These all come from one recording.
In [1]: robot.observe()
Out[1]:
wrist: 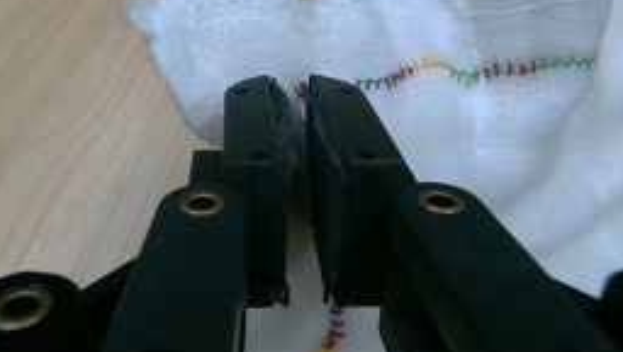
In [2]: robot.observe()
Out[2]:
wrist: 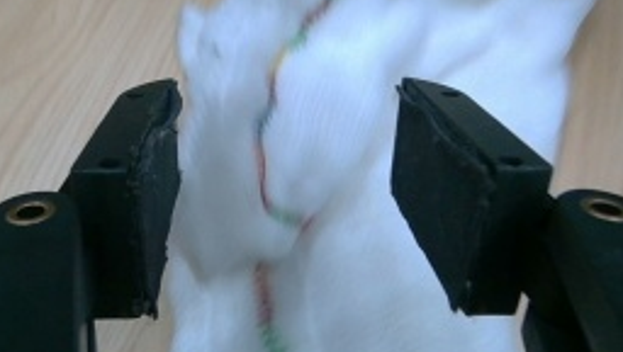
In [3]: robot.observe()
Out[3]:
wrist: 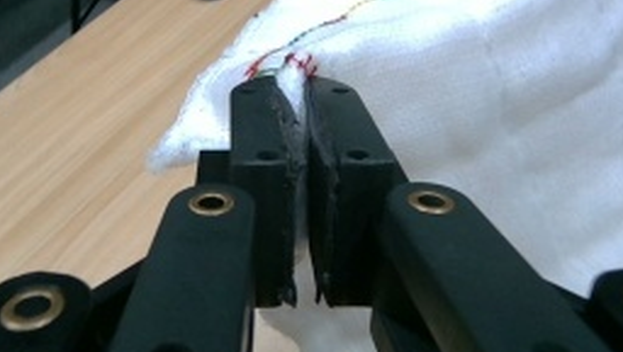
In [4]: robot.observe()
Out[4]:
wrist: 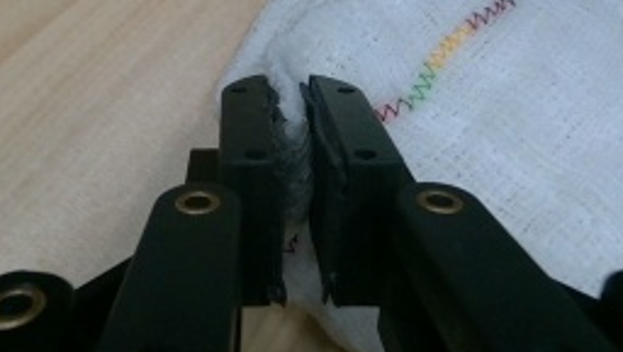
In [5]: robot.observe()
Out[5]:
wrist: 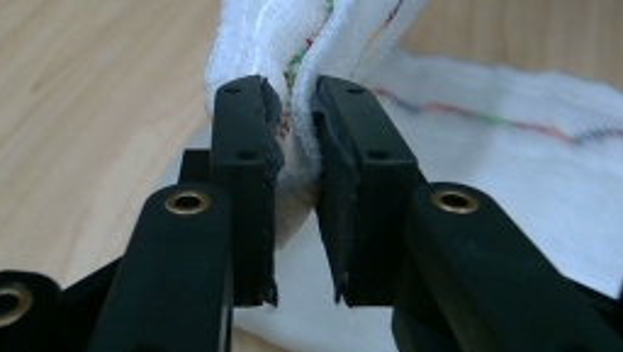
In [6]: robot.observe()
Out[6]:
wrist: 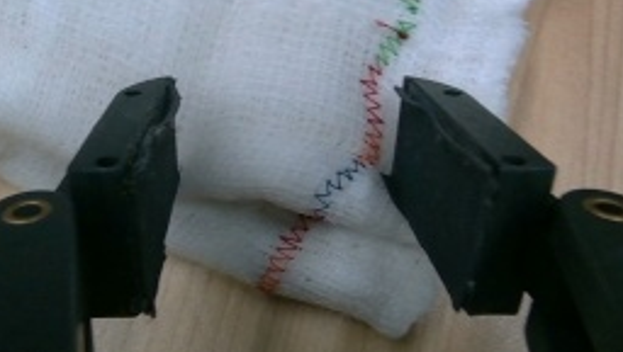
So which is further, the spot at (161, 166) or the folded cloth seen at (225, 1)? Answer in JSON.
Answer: {"answer": "folded cloth seen at (225, 1)"}
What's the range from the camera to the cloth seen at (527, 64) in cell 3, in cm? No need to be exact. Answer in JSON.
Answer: {"answer_cm": 14}
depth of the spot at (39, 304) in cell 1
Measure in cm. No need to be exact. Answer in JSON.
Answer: {"answer_cm": 6}
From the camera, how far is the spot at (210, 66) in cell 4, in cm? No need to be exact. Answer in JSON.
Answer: {"answer_cm": 12}
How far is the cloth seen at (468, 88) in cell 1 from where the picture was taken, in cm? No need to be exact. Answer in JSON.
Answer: {"answer_cm": 14}
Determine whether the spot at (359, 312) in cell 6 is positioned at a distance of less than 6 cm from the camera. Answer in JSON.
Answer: {"answer": false}
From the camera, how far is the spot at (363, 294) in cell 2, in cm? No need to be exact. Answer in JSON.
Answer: {"answer_cm": 17}
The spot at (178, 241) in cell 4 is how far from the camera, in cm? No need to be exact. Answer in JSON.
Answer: {"answer_cm": 6}
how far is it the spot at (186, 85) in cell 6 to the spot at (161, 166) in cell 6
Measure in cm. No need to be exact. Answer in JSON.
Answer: {"answer_cm": 3}
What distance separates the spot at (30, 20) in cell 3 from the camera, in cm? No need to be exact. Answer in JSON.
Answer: {"answer_cm": 183}
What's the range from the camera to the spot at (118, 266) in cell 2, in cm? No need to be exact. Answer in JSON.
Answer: {"answer_cm": 8}
